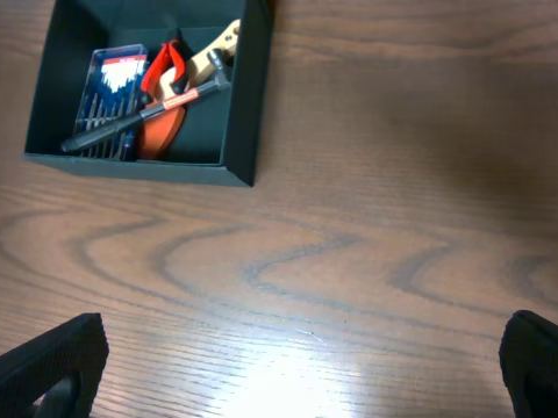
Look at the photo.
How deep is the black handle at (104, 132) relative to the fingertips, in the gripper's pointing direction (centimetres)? About 28.2 cm, forward only.
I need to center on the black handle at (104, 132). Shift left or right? Confirmed: left.
